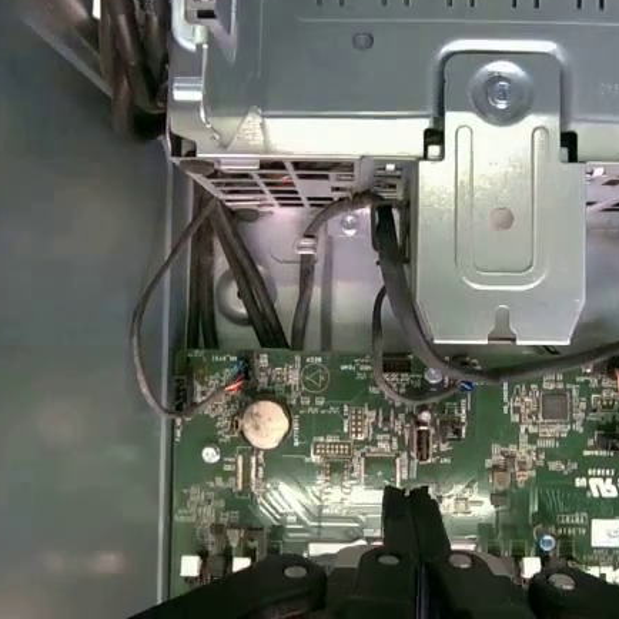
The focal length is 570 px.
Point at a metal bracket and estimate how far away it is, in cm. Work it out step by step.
Position in the image: (498, 204)
Edges: (498, 53), (498, 340)
Span in the image = 340 − 53 = 287 px
Physical span ≈ 8.3 cm
Depth = focal length × physical span ÷ span in the image = 570 × 8.3 ÷ 287 = 16.5 cm
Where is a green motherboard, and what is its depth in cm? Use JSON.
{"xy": [545, 469], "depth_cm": 24.2}
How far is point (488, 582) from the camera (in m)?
0.106
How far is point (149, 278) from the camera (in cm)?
21.9
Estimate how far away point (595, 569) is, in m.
0.240
